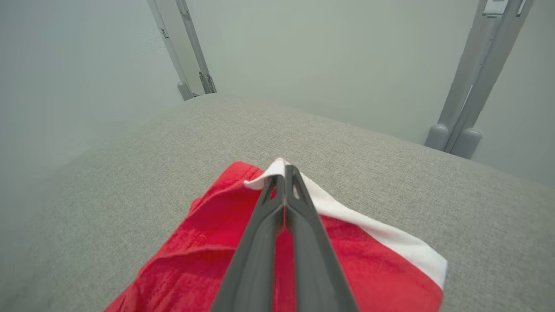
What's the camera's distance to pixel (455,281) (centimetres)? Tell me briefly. The depth at pixel (455,281) is 15.5 cm.
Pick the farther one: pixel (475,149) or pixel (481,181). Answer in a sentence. Of the pair pixel (475,149) and pixel (481,181), the one farther out is pixel (475,149).
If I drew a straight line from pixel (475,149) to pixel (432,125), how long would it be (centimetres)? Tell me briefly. Pixel (475,149) and pixel (432,125) are 10.6 cm apart.
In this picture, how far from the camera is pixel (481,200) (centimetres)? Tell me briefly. The photo places pixel (481,200) at a depth of 21.3 cm.
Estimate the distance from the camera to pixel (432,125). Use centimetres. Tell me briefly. By my estimate, pixel (432,125) is 51.8 cm from the camera.
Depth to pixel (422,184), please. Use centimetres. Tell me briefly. The photo places pixel (422,184) at a depth of 23.6 cm.
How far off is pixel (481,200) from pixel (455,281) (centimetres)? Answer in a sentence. Taking depth into account, pixel (455,281) and pixel (481,200) are 10.7 cm apart.
